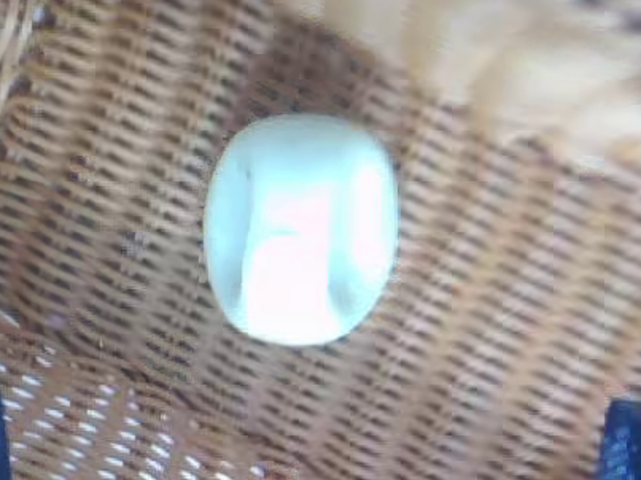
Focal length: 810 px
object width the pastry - 5.5cm
